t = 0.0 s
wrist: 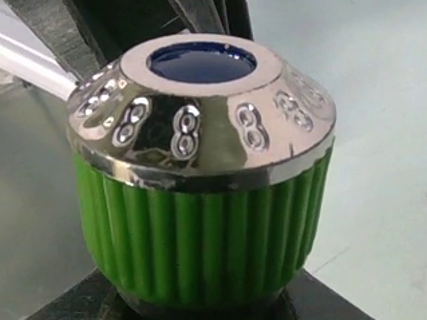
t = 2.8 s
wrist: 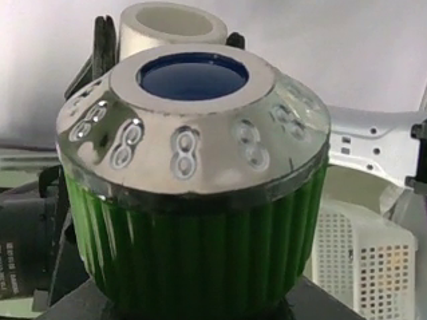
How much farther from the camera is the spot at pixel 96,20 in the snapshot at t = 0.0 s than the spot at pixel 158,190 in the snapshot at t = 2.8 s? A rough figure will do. 13 centimeters.
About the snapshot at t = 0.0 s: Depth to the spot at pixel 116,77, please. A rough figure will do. 8 centimeters.
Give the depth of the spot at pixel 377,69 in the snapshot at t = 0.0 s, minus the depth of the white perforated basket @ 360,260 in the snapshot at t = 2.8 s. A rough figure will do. -25 centimeters.
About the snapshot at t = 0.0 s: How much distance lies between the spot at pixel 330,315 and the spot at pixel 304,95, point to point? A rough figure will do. 3 centimeters.
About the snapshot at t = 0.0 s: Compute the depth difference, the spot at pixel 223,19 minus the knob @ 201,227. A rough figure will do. 12 centimeters.
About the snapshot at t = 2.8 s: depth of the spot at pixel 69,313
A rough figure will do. 9 centimeters.
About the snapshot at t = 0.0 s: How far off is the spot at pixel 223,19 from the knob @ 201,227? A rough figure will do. 14 centimeters.
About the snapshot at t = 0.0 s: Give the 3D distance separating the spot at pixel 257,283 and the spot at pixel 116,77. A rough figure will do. 4 centimeters.
